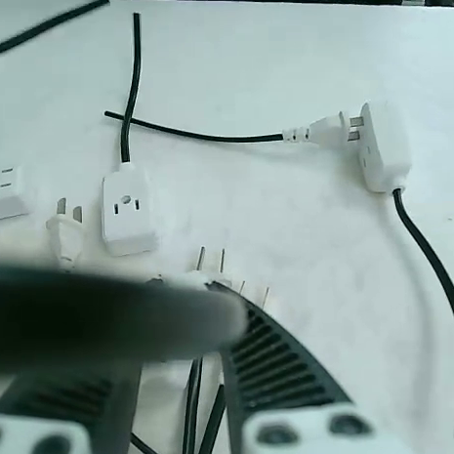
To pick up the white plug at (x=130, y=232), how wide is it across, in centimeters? ~2.7 cm
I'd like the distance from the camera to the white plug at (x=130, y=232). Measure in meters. ~0.237 m
